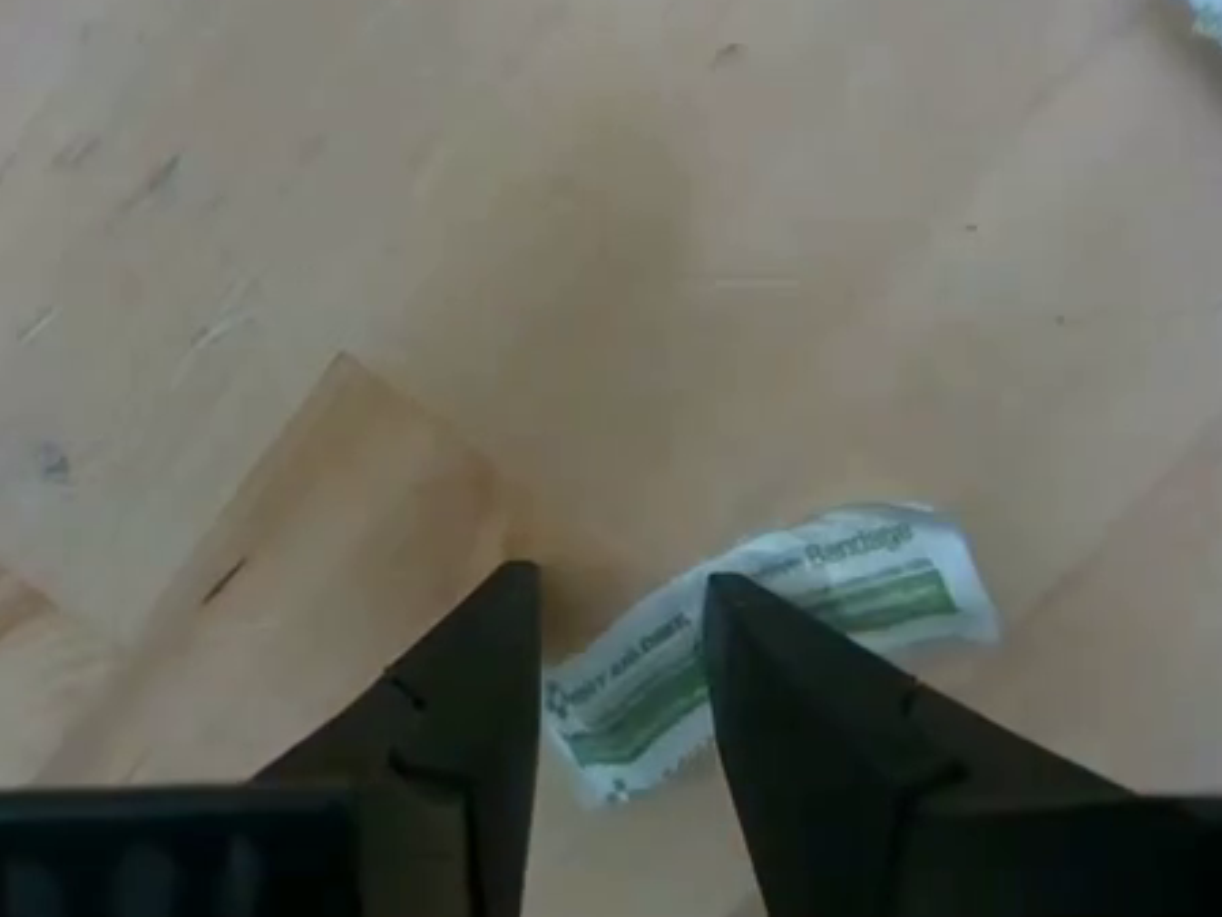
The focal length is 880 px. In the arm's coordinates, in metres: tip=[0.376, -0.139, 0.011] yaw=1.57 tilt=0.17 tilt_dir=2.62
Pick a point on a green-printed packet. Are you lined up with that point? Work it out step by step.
Green-printed packet: pixel (842, 589)
Spot straight below the gripper: (626, 594)
Gap right in the image: about 0.027 m
Gap up in the image: about 0.002 m
Image right, in the arm's axes = (cos(yaw), sin(yaw)) = (cos(1.57), sin(1.57)) = (0.001, 1.000)
Image up, in the arm's axes = (-sin(yaw), cos(yaw)) = (-1.000, 0.001)
Move = gap right * image right + gap up * image up = 0.027 * (0.001, 1.000) + 0.002 * (-1.000, 0.001) = (-0.002, 0.027) m
Target = tip + move = (0.376, -0.139) + (-0.002, 0.027) = (0.374, -0.112) m
Length of the move = sqrt((-0.002)^2 + 0.027^2) = 0.027 m
Lined up (within 0.02 m)? 0.027 >= 0.02, so no
